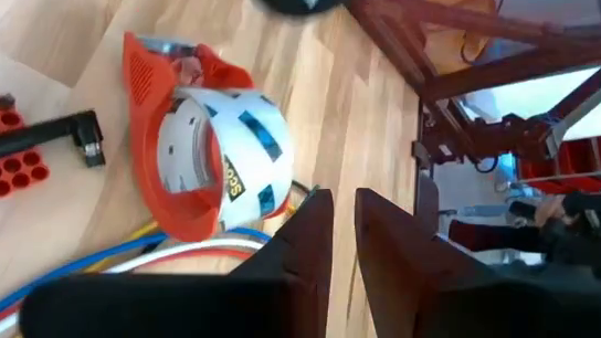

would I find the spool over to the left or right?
Left
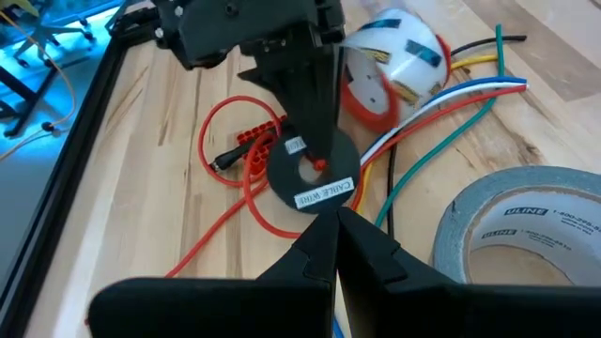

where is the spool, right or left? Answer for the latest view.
Right
